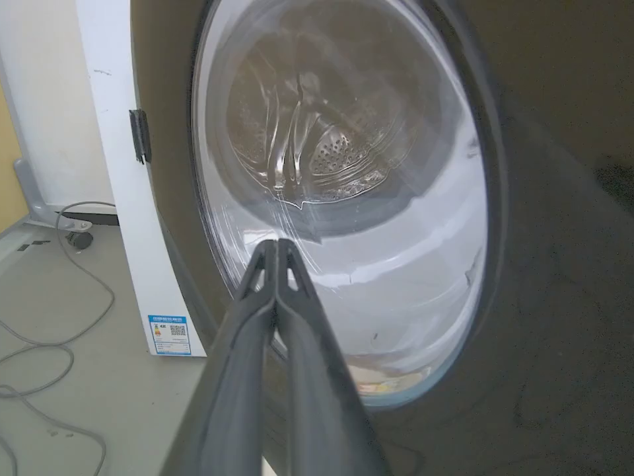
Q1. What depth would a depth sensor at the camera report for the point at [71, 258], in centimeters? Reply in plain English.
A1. The estimated depth of the point at [71, 258] from the camera is 86 cm.

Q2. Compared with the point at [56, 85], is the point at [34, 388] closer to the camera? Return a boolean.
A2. true

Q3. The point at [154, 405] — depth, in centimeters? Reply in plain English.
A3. As far as I can tell, the point at [154, 405] is 56 cm from the camera.

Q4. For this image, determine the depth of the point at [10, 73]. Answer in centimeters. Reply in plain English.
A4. The camera depth at the point at [10, 73] is 72 cm.

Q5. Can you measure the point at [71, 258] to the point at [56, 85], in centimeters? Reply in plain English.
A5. Going straight from the point at [71, 258] to the point at [56, 85] covers 48 cm.

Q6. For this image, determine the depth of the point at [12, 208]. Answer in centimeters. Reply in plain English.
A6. The camera's distance to the point at [12, 208] comes out to 82 cm.

